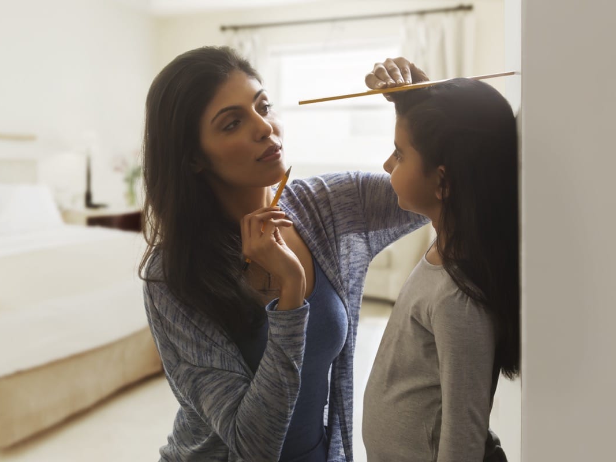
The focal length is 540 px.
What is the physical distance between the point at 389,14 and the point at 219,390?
4315mm

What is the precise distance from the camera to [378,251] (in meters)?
1.01

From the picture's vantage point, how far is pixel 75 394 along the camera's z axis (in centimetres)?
223

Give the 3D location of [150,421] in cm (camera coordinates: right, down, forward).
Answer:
(-68, 82, 230)

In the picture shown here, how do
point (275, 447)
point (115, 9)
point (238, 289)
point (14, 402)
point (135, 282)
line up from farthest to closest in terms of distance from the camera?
point (115, 9)
point (135, 282)
point (14, 402)
point (238, 289)
point (275, 447)

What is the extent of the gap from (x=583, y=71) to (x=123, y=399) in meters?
2.51

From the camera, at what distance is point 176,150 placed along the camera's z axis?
0.89 meters

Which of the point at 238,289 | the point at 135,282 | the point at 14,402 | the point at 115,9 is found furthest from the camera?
the point at 115,9

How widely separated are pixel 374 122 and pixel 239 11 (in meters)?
1.73

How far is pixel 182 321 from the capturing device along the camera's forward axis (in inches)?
33.3

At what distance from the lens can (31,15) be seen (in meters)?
4.09

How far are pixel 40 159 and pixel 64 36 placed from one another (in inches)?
41.2

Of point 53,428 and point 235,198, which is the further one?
point 53,428

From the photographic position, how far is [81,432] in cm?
220

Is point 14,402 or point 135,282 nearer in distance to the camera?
point 14,402

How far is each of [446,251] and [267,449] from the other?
0.39 meters

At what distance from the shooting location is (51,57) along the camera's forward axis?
4.28 m

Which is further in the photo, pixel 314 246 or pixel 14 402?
pixel 14 402

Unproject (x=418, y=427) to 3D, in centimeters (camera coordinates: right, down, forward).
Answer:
(13, 24, 65)

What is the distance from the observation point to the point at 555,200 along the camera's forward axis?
1.34 feet

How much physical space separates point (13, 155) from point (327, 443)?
3906 millimetres

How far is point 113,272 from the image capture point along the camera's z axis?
245cm

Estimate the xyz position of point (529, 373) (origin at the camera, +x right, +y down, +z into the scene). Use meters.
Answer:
(0.18, 0.11, 0.43)
